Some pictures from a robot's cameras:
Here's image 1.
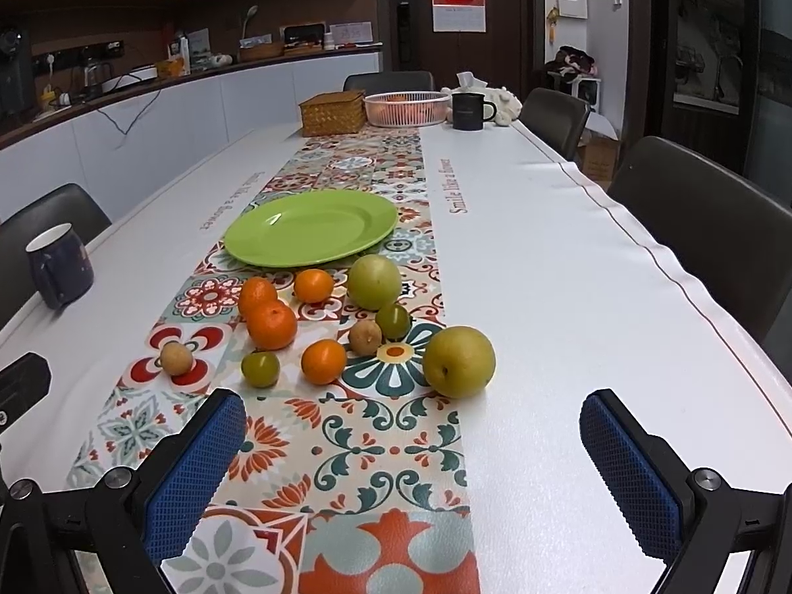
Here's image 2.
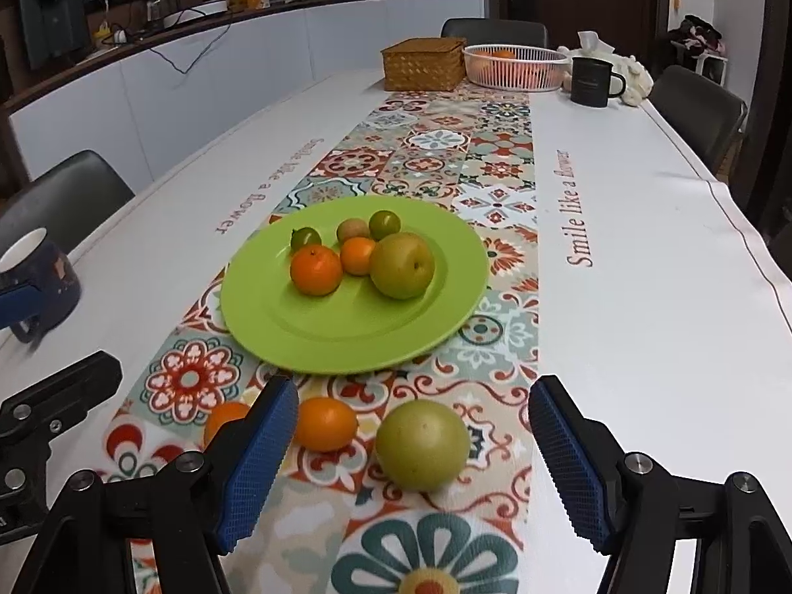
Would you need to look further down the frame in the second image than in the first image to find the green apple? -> no
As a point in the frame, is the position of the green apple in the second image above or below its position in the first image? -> above
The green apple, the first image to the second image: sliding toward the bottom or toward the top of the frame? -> toward the top
